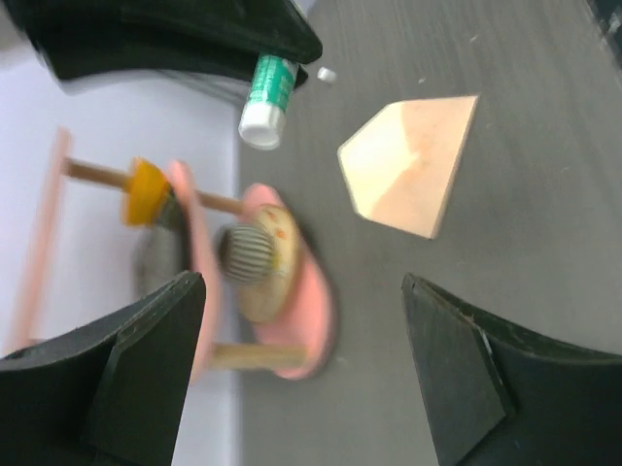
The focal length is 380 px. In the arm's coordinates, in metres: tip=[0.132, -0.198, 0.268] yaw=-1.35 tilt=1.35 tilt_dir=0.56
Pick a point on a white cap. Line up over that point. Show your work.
White cap: pixel (262, 121)
Where the gripper would land: (581, 312)
Error right in the picture: about -0.005 m
Error up in the picture: about 0.068 m
Picture right, in the arm's axes = (cos(yaw), sin(yaw)) = (cos(-1.35), sin(-1.35)) = (0.219, -0.976)
Picture up, in the arm's axes = (-sin(yaw), cos(yaw)) = (0.976, 0.219)
Move = error right * picture right + error up * picture up = -0.005 * (0.219, -0.976) + 0.068 * (0.976, 0.219) = (0.065, 0.020) m
Target = tip + move = (0.132, -0.198) + (0.065, 0.020) = (0.197, -0.178) m
Length of the move = sqrt(0.065^2 + 0.020^2) = 0.068 m
Already lined up (within 0.02 m)? 0.068 >= 0.02, so no
